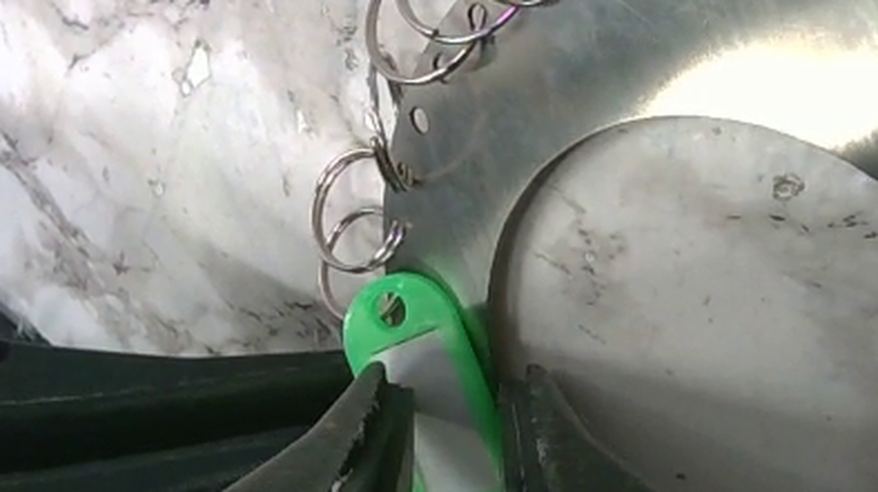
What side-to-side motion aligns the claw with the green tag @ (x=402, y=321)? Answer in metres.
0.011m to the left
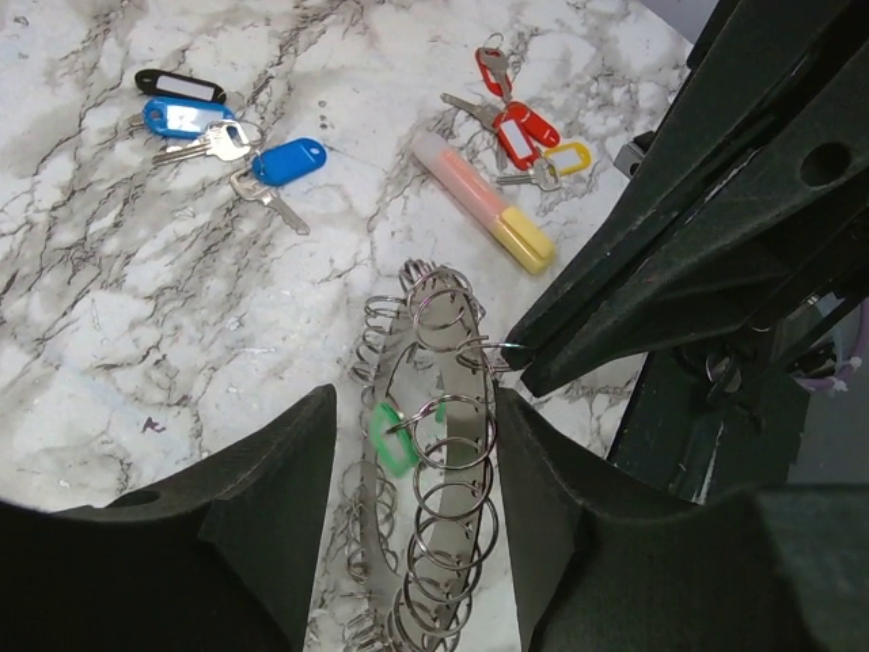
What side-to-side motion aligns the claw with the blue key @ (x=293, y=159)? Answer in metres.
0.079m to the left
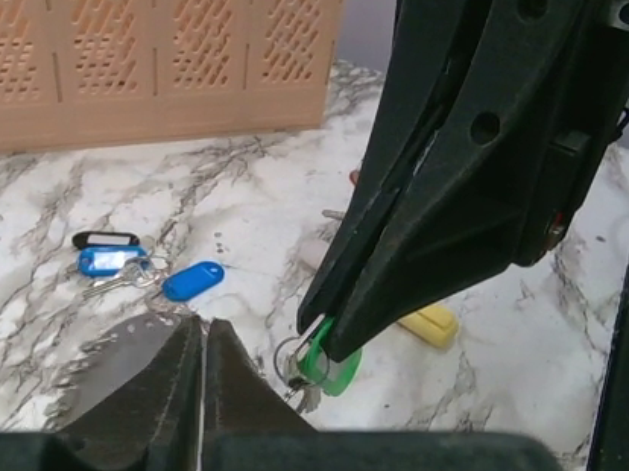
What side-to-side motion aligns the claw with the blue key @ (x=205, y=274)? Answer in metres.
0.012m to the left
